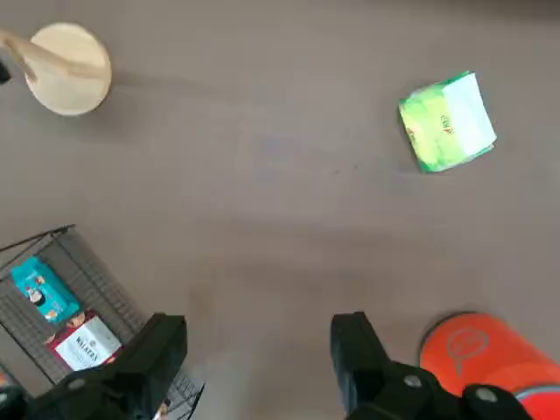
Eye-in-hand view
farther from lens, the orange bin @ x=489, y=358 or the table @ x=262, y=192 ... the table
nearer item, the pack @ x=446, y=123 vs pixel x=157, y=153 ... the pack @ x=446, y=123
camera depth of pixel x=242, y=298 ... 62.9 centimeters
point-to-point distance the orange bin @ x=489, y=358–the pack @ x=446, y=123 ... 34.9 centimeters
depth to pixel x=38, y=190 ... 62.0 centimeters
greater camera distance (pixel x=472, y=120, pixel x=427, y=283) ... pixel x=427, y=283
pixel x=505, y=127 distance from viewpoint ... 57.1 centimeters
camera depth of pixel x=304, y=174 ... 59.5 centimeters
